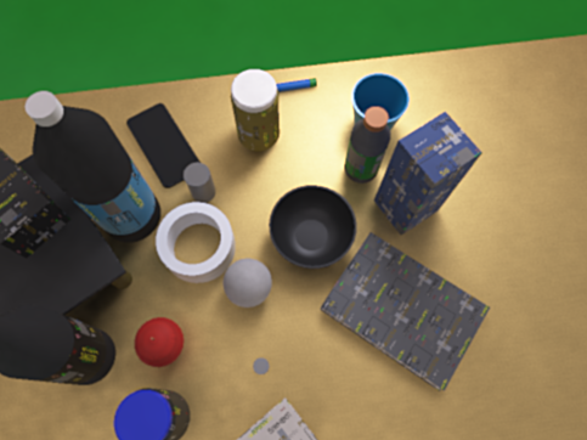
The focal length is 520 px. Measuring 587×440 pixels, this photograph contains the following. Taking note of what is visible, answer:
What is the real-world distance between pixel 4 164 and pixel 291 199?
38.0cm

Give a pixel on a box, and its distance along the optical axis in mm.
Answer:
(5, 198), 635 mm

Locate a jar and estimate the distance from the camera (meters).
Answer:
[151,419], 0.583 meters

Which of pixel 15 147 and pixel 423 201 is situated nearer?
pixel 423 201

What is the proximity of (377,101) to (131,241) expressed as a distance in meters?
0.438

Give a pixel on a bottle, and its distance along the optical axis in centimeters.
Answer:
[367, 146], 70.2 centimeters

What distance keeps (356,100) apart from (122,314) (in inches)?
18.49

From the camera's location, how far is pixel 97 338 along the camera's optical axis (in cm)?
66.1

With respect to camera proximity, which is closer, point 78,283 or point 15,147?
point 78,283

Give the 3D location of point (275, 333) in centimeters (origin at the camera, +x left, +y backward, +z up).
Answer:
(2.5, -73.2, -15.8)

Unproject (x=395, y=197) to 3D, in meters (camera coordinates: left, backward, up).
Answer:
(-0.140, -0.717, 0.031)

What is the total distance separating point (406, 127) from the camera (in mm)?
841

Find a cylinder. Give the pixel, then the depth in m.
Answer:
(199, 182), 0.736 m

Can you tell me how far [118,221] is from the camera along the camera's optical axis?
689mm

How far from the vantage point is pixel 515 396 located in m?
0.707

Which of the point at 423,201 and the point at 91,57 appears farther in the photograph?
the point at 91,57

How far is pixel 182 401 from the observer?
2.203ft

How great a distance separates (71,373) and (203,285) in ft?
0.700

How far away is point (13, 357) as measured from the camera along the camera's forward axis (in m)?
0.505

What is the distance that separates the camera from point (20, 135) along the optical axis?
2.730ft

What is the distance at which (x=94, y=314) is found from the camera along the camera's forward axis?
73.9cm
